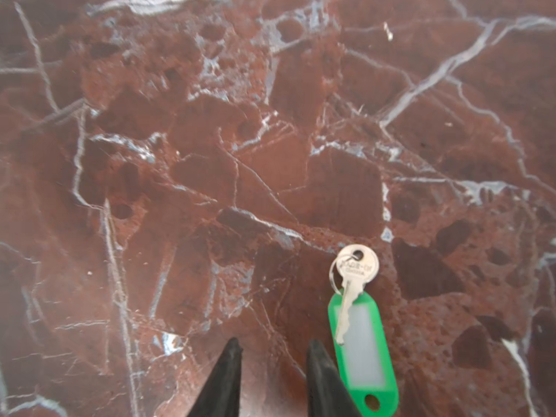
Q: Say whether the green plastic tag near (361, 352) appears up or down from the silver key near (354, 270) in the image.
A: Down
Q: Which way do you shift the gripper sideways to narrow the gap between it and the silver key near (354, 270)?
A: Right
Q: In what sideways direction, relative to this photo, does the green plastic tag near (361, 352) have to be moved to line up with the gripper?
A: Left
